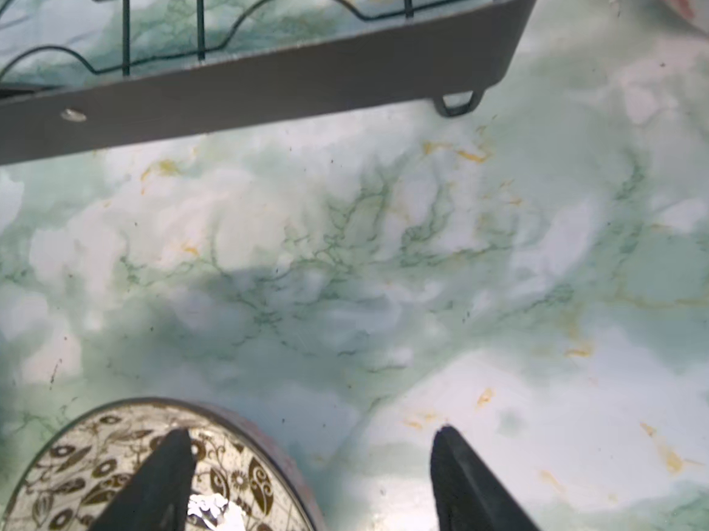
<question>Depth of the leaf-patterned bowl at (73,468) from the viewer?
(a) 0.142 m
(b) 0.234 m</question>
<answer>a</answer>
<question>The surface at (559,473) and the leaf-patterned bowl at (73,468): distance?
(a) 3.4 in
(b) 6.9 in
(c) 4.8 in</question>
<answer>b</answer>
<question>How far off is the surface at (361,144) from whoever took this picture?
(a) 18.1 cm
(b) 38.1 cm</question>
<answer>a</answer>
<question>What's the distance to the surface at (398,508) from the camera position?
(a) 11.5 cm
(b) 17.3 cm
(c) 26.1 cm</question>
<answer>b</answer>
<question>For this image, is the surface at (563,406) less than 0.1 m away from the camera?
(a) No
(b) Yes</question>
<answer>a</answer>
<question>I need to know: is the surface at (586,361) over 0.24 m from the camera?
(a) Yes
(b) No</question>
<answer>b</answer>
